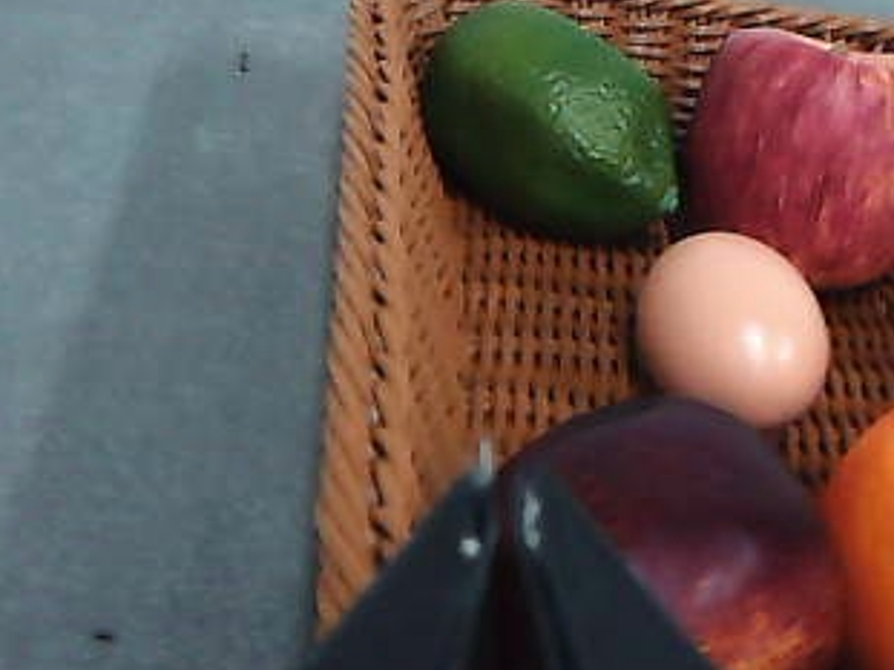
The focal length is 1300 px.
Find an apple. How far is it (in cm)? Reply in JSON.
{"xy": [817, 150], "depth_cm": 34.4}
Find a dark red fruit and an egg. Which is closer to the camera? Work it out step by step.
Dark red fruit: at (708, 542), depth ≈ 20.7 cm
Egg: at (731, 326), depth ≈ 30.1 cm
Comparison: 20.7 < 30.1
Answer: dark red fruit
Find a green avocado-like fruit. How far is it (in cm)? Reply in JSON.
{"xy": [553, 113], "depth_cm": 35.7}
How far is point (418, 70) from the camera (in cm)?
39.0
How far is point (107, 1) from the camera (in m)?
0.489
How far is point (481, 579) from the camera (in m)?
0.103
